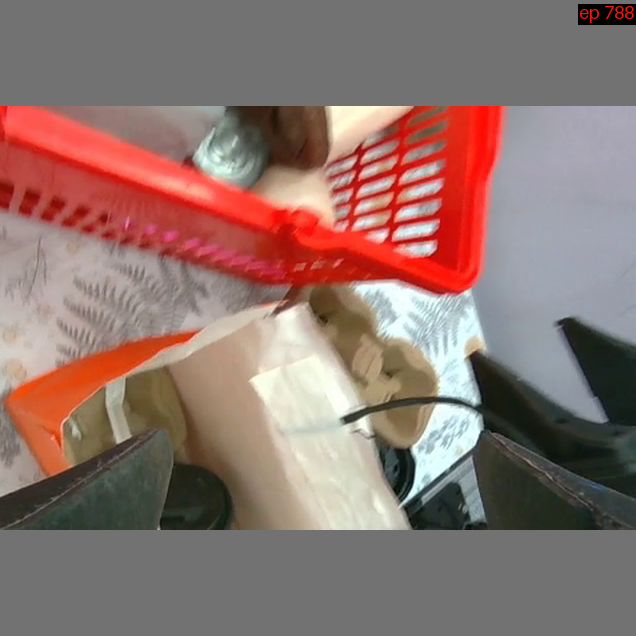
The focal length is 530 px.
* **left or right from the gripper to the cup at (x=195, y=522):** left
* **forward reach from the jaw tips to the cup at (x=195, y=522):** 7.8 cm
